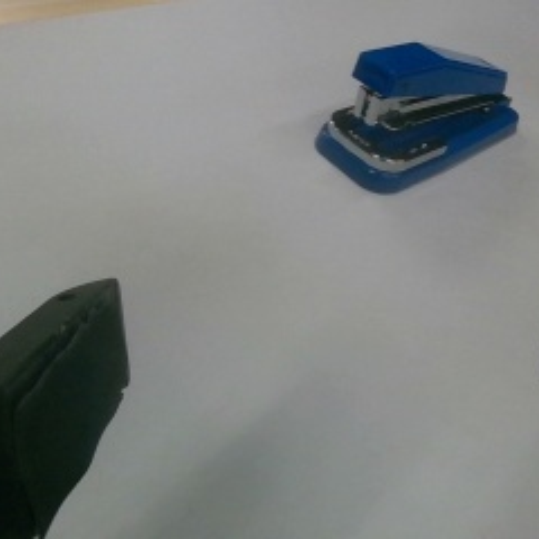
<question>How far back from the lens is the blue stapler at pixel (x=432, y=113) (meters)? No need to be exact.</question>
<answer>About 0.26 m.</answer>
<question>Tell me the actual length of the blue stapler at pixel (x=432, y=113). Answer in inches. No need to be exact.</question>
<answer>I make the blue stapler at pixel (x=432, y=113) about 4 in.</answer>
